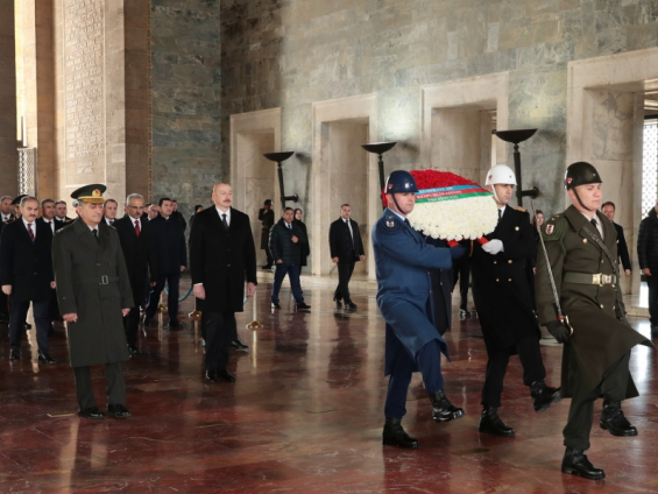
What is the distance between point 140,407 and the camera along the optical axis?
6.52 metres

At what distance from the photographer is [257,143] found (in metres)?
21.1

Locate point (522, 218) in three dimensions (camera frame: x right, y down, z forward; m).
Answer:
(1.19, -0.18, 5.65)

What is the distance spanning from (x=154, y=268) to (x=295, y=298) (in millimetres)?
4107

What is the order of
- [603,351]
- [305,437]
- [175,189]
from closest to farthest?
[603,351] < [305,437] < [175,189]

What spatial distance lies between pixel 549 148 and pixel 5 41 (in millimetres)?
13442

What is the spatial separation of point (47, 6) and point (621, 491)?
22602 mm

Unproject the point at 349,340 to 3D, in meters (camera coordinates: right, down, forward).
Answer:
(0.22, 1.00, 9.79)

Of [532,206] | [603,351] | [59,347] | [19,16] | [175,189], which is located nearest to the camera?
[603,351]

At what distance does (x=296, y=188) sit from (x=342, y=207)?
5701mm

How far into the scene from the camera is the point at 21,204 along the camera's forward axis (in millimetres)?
8980

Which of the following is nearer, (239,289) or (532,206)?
(239,289)

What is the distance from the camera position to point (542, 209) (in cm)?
1388

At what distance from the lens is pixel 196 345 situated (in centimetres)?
957

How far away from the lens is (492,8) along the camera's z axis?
14.5 meters

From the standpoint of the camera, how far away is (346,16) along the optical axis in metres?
17.5

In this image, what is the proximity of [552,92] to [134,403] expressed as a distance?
9085 mm

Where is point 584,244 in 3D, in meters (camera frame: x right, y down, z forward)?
(1.31, -0.02, 4.71)

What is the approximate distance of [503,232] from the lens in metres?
5.56

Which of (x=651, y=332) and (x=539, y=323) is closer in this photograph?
(x=539, y=323)

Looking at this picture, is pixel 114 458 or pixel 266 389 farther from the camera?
pixel 266 389

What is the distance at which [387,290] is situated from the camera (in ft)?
17.1

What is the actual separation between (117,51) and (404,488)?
17.6 m
